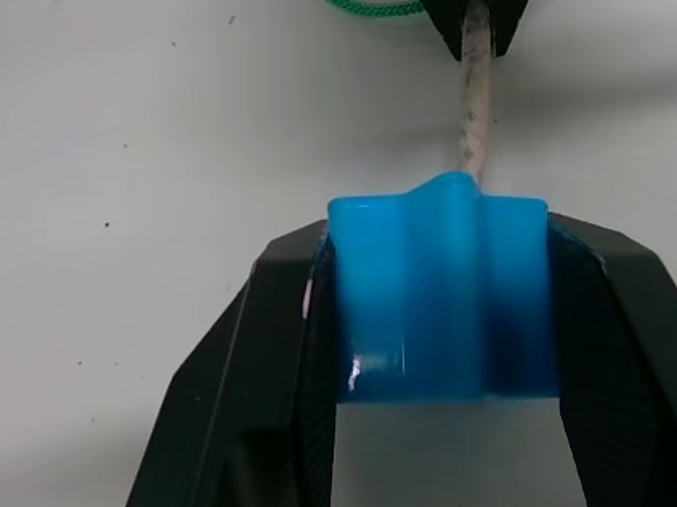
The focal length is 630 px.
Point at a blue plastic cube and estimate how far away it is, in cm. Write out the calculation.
Pixel: (443, 287)
Edges: (435, 178), (447, 400)
Apparent span = sqrt((447 - 435)**2 + (400 - 178)**2) = 222 px
Real span ~ 2.9 cm
Depth = focal length * real span / apparent span = 630 * 2.9 / 222 = 8.2 cm
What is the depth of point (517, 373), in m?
0.08
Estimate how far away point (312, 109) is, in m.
0.12
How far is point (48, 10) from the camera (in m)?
0.13
